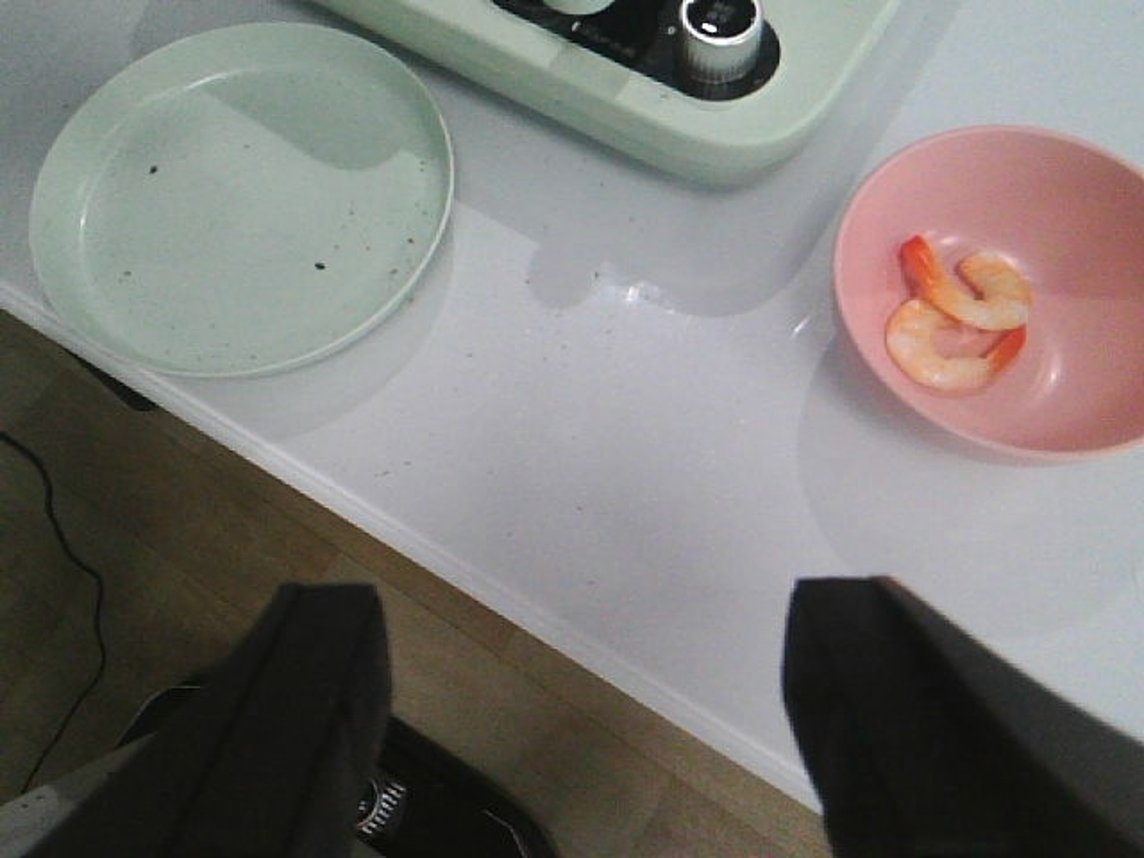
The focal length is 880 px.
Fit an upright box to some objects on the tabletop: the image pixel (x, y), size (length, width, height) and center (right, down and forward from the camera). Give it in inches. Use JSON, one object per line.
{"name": "light green plate", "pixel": [258, 197], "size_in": [6.9, 6.9, 0.7], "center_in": [-5.8, -4.2, 15.6]}

